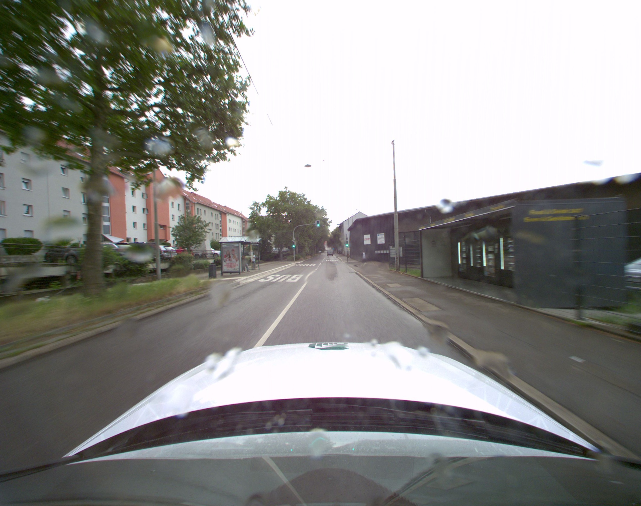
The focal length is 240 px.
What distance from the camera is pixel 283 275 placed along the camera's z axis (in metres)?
16.3

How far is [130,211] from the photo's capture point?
39218 mm

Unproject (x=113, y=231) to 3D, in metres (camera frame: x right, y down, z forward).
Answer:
(-30.36, -2.84, 34.40)

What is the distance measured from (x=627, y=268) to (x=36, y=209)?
1736 inches

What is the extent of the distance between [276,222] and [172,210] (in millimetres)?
23648

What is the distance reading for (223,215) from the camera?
70.6 metres

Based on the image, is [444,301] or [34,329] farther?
[444,301]

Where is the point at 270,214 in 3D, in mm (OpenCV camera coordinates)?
(-10680, -7089, 46861)

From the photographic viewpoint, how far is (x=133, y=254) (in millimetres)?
14820

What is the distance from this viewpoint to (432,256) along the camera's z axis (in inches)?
464

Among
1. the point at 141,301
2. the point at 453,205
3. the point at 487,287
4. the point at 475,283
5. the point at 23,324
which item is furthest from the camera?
the point at 453,205

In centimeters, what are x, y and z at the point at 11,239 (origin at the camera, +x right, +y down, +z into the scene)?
(-2961, -113, 2267)

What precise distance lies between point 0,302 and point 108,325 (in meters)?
7.53

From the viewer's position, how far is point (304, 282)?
12.4 meters

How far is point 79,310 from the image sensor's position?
520 cm

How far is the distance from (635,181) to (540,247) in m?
18.1

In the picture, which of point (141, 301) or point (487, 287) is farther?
point (487, 287)

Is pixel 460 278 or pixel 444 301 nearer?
pixel 444 301

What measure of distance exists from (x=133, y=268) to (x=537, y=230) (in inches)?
749

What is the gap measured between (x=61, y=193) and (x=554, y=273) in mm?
43546

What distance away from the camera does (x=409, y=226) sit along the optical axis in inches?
1050

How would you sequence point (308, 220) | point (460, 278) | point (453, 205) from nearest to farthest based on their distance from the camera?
point (460, 278) < point (453, 205) < point (308, 220)

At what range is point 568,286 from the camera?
571 cm
